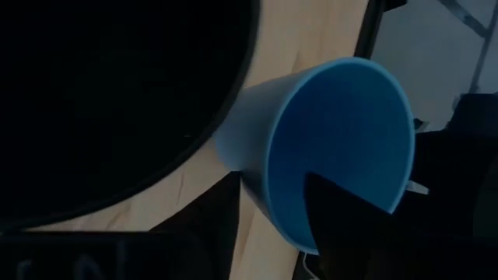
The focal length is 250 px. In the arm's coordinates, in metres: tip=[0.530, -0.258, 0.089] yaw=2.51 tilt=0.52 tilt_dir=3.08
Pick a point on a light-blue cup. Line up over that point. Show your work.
Light-blue cup: at (320, 121)
Spot straight below the gripper: (215, 161)
Gap right in the image ≈ 0.045 m
Gap up in the image ≈ 0.029 m
Image right, in the arm's axes = (cos(yaw), sin(yaw)) = (cos(2.51), sin(2.51)) = (-0.807, 0.590)
Image up, in the arm's axes = (-sin(yaw), cos(yaw)) = (-0.590, -0.807)
Move = gap right × image right + gap up × image up = 0.045 × (-0.807, 0.590) + 0.029 × (-0.590, -0.807) = (-0.053, 0.003) m
New position = tip + move = (0.530, -0.258) + (-0.053, 0.003) = (0.477, -0.255) m
Length of the move = √((-0.053)² + 0.003²) = 0.053 m
Lined up to begin with (within 0.02 m)? 0.053 ≥ 0.02, so no
